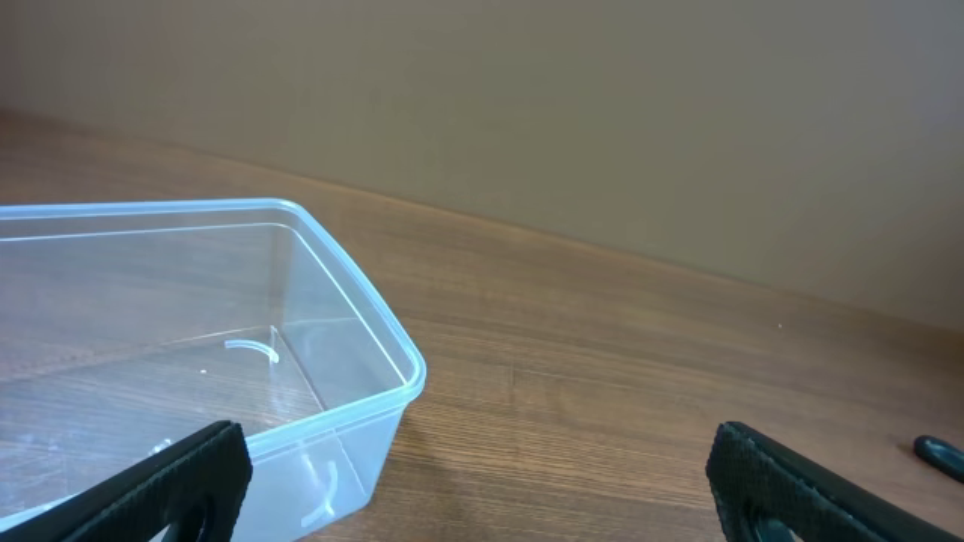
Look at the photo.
Would you need to slide right to line up with the container near (196, 315)? -> Nope.
